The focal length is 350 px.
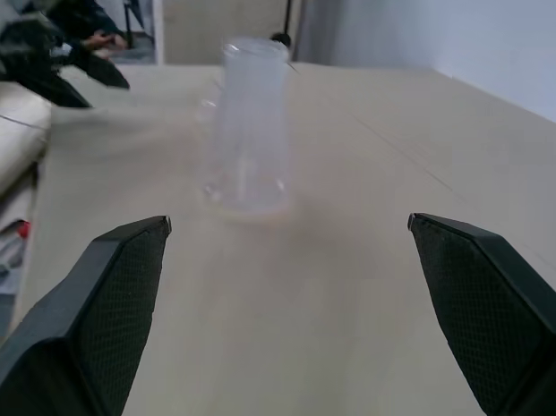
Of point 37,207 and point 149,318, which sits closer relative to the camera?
point 149,318

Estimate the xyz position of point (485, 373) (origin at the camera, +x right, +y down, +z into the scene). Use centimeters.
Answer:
(4.1, 3.2, 6.9)

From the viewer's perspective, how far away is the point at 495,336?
0.066 meters

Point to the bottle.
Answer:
(249, 127)

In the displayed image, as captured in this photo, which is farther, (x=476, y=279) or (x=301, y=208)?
(x=301, y=208)

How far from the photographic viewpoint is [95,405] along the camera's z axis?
0.060m

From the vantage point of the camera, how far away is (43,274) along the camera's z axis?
24.0 centimetres

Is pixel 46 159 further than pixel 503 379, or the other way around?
pixel 46 159

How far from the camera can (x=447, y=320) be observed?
0.269 feet

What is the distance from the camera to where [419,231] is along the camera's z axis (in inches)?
3.86

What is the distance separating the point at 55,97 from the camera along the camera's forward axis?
349 millimetres

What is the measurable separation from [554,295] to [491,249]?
0.043 feet

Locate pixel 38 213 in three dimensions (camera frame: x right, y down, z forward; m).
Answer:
(-0.197, 0.004, 0.287)

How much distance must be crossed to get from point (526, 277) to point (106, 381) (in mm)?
79

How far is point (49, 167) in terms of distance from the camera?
33.5 cm

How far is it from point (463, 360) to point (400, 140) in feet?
1.516

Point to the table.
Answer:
(370, 261)

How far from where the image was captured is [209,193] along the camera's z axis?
1.080ft
